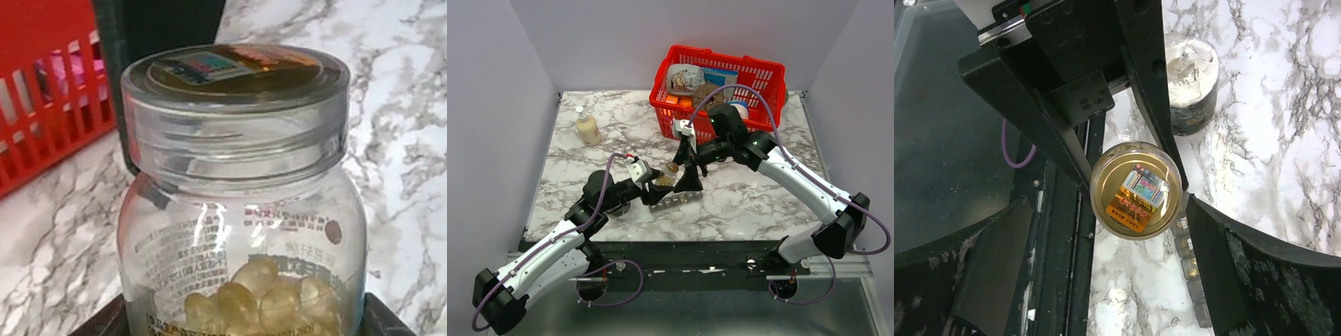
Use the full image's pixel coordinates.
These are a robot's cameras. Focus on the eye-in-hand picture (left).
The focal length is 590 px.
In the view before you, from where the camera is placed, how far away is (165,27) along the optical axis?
0.452ft

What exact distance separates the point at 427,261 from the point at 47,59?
311 millimetres

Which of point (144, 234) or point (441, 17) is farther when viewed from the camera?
point (441, 17)

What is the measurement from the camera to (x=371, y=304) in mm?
128

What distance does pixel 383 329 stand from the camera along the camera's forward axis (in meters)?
0.11

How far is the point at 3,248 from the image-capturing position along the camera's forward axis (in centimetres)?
45.0

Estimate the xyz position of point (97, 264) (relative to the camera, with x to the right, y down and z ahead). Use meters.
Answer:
(-0.092, 0.072, 0.437)

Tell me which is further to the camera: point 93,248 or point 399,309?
point 93,248

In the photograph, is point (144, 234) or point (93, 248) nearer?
point (144, 234)

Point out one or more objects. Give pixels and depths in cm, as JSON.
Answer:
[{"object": "bottle", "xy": [244, 317], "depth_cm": 10.0}]

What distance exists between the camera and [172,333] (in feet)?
0.35

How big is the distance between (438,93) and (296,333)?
0.51 meters

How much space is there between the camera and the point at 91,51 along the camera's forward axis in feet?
1.49

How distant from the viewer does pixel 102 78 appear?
0.48 m

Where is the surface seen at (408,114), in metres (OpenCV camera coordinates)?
(0.173, -0.050, 0.542)

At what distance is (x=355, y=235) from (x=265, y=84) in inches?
1.38

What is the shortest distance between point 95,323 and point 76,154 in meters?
0.41

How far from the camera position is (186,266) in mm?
101
